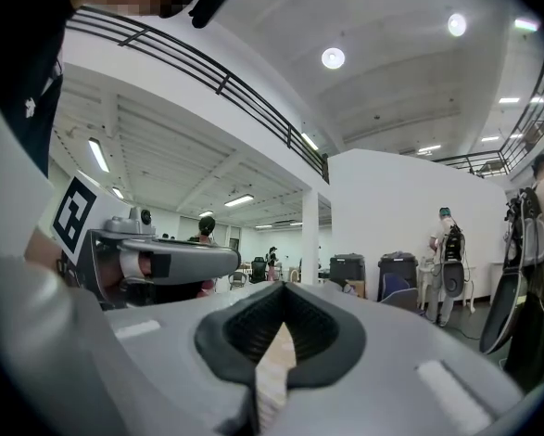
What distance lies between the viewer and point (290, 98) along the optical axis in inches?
116.05

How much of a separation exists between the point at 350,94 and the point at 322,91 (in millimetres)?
952

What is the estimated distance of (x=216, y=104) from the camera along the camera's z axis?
129.2 cm

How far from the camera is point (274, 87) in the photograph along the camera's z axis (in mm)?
2651

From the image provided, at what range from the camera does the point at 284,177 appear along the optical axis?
7.507 ft

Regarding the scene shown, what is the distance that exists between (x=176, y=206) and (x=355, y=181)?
19.675ft

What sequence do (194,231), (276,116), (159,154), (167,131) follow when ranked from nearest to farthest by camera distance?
(167,131) < (159,154) < (276,116) < (194,231)

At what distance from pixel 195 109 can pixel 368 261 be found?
352.0 centimetres

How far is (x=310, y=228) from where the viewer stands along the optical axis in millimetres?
2405

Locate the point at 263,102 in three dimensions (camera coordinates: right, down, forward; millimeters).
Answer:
(-184, -2086, 2073)

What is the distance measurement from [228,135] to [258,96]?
1.355 m

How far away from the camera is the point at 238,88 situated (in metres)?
1.689

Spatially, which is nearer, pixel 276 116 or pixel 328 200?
pixel 276 116

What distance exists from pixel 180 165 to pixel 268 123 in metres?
1.818

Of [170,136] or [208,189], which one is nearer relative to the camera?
[170,136]

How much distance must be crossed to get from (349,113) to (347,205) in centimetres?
393.7

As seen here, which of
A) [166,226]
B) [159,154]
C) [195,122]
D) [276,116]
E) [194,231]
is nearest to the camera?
[195,122]

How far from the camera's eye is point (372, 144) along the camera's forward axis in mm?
4928

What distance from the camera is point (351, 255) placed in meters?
2.149

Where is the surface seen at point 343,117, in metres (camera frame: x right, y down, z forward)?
(2.657, -3.831, 4.144)

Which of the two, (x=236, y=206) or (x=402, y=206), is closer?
(x=402, y=206)

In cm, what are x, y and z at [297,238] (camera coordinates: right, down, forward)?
(105.6, 85.9, 556.5)

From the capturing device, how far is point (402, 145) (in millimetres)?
4255
